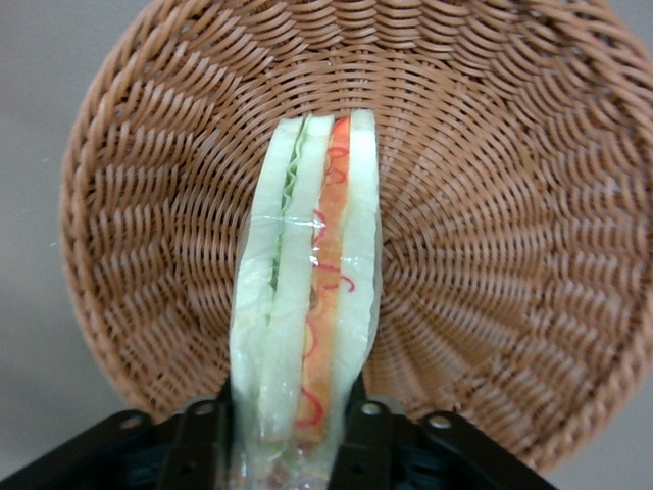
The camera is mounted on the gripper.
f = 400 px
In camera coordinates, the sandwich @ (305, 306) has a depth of 5 inches.
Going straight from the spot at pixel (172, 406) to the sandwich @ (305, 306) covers 5 inches.
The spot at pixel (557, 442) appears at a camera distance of 8 inches.
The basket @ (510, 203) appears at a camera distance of 8 inches.
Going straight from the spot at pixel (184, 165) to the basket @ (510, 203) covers 7 inches.
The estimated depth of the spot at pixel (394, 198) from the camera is 9 inches.
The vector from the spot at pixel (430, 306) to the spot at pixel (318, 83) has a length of 5 inches.
